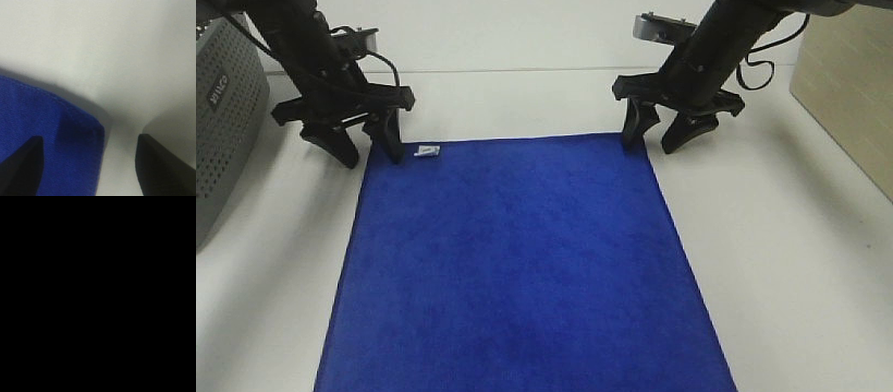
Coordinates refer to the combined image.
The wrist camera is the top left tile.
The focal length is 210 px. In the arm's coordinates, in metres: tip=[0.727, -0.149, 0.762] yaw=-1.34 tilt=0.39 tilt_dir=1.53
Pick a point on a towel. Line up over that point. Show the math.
Towel: pixel (17, 124)
Going straight down, the gripper lands at: (96, 140)
Offset right in the picture ≈ -0.058 m
Offset up in the picture ≈ 0.003 m
Picture right, in the arm's axes = (cos(yaw), sin(yaw)) = (cos(-1.34), sin(-1.34)) = (0.229, -0.973)
Picture up, in the arm's axes = (-sin(yaw), cos(yaw)) = (0.973, 0.229)
Move = offset right · picture right + offset up · picture up = -0.058 · (0.229, -0.973) + 0.003 · (0.973, 0.229) = (-0.010, 0.057) m
Goal = tip + move = (0.727, -0.149) + (-0.010, 0.057) = (0.717, -0.092) m
Distance to move = √((-0.010)² + 0.057²) = 0.058 m
Lined up to begin with (within 0.02 m)? 0.058 ≥ 0.02, so no
